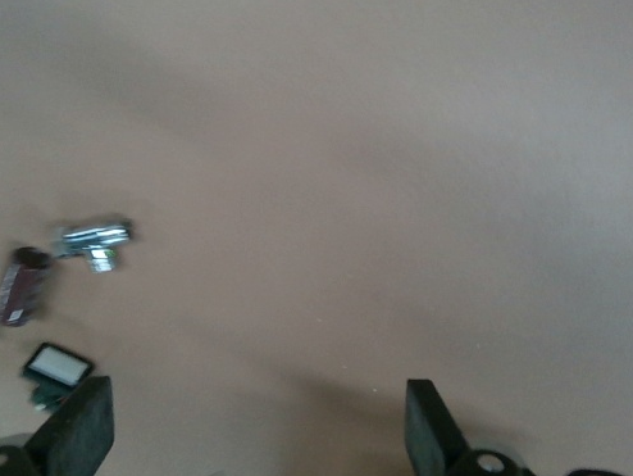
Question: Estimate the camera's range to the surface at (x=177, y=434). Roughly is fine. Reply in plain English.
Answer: The surface at (x=177, y=434) appears at a camera distance of 46 centimetres.

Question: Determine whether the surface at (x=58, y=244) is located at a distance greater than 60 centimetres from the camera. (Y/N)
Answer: N.

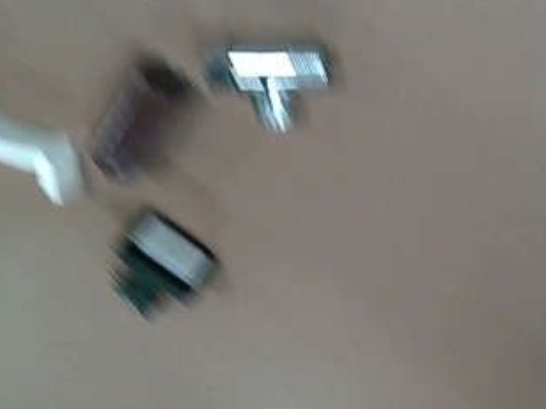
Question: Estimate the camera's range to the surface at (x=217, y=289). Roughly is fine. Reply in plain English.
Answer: The surface at (x=217, y=289) appears at a camera distance of 42 centimetres.

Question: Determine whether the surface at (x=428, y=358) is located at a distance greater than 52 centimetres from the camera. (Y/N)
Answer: N.

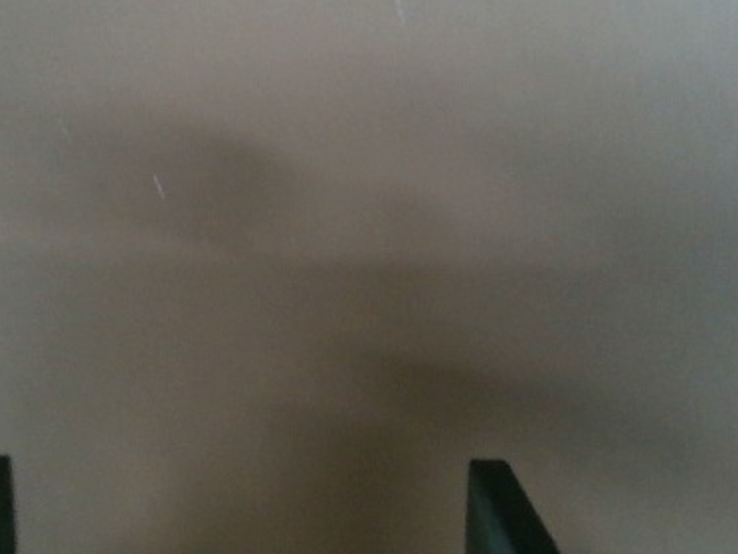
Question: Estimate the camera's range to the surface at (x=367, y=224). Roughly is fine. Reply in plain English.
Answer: The surface at (x=367, y=224) appears at a camera distance of 26 centimetres.

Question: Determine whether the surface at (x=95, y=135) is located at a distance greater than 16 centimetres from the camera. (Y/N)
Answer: Y.

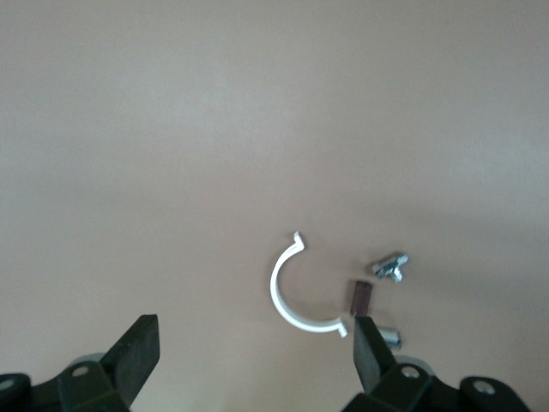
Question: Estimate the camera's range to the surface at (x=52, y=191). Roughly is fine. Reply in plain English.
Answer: The surface at (x=52, y=191) appears at a camera distance of 63 centimetres.

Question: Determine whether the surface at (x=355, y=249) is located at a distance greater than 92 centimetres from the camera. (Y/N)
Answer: N.

